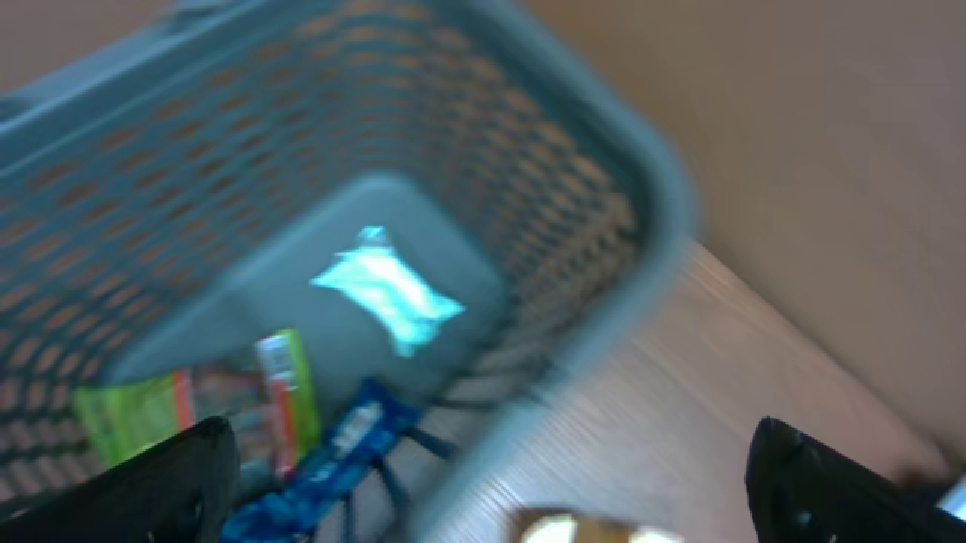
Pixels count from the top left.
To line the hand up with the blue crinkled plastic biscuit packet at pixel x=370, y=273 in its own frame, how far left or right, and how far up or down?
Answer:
11.7 cm left; 14.7 cm down
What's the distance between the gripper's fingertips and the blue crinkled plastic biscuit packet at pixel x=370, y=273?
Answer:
41.9 cm
